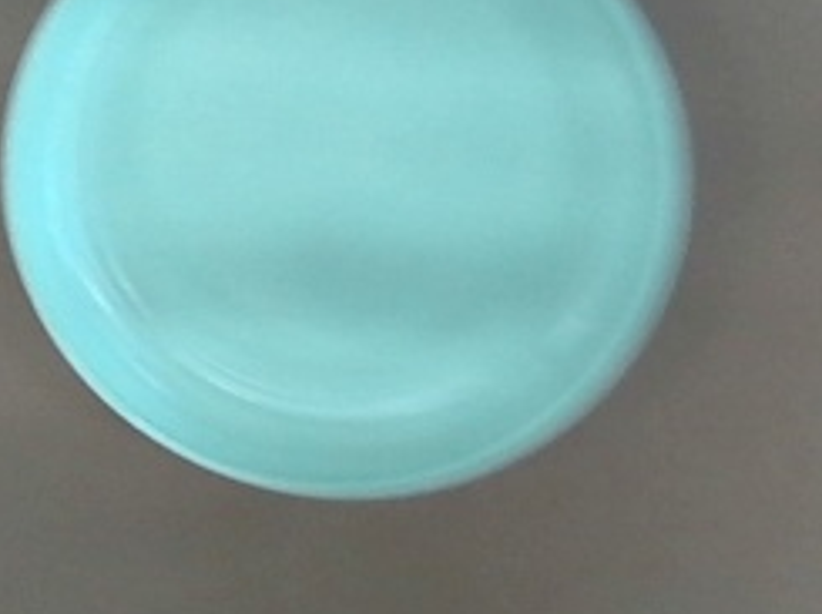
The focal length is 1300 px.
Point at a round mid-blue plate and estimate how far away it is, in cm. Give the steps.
Pixel: (347, 132)
Edges: (5, 176), (689, 176)
Apparent size = 689 − 5 = 684 px
Physical size ≈ 20.1 cm
Depth = focal length × physical size ÷ apparent size = 1300 × 20.1 ÷ 684 = 38.2 cm
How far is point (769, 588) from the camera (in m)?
0.456
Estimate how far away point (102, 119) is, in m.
0.393
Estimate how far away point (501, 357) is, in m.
0.414
